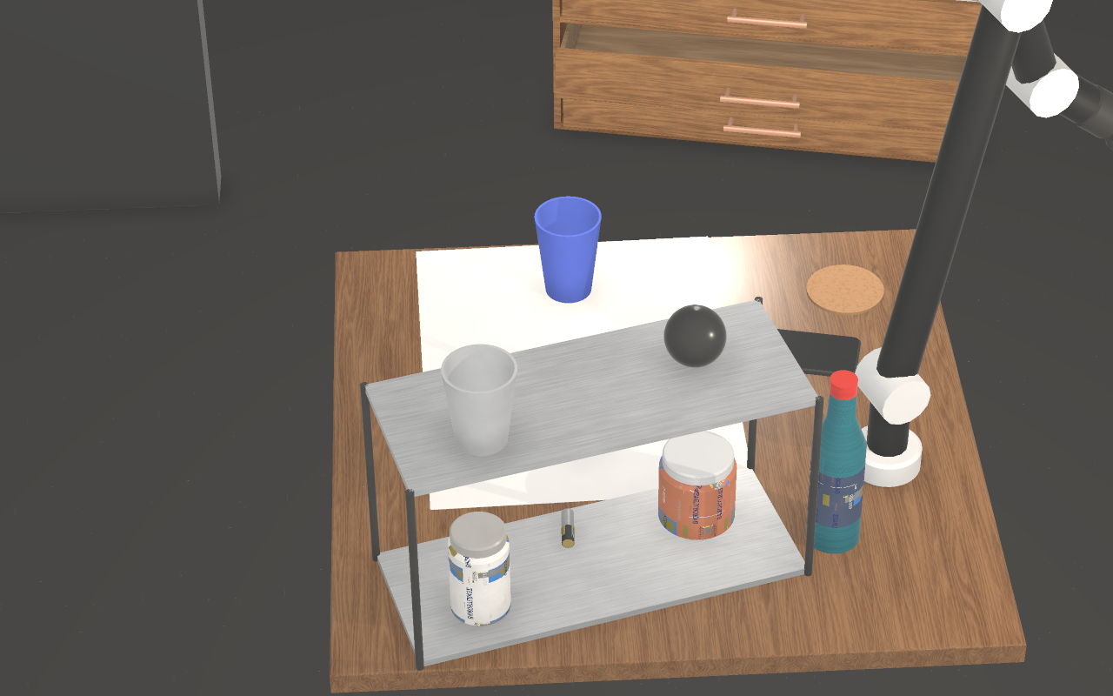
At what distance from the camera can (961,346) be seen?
4.66m

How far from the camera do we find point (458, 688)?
4.08 meters

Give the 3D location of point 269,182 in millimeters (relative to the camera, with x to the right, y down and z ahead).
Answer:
(-513, -296, 5028)

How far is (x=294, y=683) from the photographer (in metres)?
4.09

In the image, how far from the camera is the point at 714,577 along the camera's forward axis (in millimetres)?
3100

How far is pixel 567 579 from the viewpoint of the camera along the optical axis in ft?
10.17

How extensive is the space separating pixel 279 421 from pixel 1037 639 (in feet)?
4.13

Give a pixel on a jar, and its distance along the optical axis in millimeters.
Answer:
[697,485], 3092 millimeters

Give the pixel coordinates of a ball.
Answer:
(695,336)

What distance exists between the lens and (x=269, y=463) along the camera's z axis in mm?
4453

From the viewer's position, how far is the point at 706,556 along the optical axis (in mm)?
3126

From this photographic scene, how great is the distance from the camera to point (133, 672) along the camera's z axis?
410.6 cm

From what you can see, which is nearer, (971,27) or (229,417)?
(229,417)

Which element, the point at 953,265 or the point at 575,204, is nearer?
the point at 575,204

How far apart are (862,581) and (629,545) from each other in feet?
0.85

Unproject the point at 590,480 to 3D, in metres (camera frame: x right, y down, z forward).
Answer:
(0.040, 0.153, 3.235)

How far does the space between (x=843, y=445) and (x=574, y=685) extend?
3.742 ft

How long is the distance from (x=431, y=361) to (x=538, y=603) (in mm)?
441
